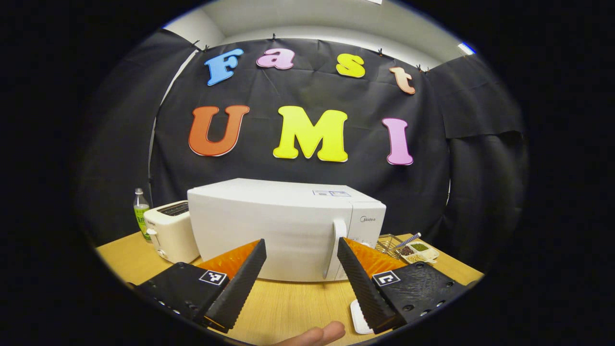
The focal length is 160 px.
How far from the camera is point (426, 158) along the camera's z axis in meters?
0.64

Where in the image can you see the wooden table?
(288, 302)

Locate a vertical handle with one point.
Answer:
(336,244)

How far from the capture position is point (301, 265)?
0.25 metres

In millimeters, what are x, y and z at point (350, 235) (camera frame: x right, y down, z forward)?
(79, 122, 247)

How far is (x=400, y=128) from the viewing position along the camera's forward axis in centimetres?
64.7

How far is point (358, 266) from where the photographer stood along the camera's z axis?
0.279 ft

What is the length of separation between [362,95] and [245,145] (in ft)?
2.12

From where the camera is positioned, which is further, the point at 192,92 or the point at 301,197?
the point at 192,92

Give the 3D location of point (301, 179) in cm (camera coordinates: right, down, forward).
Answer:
(-1.7, 2.1, 63.8)

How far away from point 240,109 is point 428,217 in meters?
1.18

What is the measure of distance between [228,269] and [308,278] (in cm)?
26.1

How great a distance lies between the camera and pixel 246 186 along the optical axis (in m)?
0.36

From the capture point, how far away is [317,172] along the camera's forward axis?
2.112ft

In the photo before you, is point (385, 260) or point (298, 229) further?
point (298, 229)

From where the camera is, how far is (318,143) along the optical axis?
0.65 metres

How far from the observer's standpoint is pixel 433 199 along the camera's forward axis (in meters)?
0.64

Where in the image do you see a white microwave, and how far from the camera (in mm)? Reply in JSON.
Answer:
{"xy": [284, 225], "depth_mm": 243}

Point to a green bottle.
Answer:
(140, 214)

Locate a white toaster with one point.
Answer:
[170, 230]

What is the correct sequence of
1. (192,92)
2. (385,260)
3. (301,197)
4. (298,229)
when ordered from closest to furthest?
1. (385,260)
2. (298,229)
3. (301,197)
4. (192,92)

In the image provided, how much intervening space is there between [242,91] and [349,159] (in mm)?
639
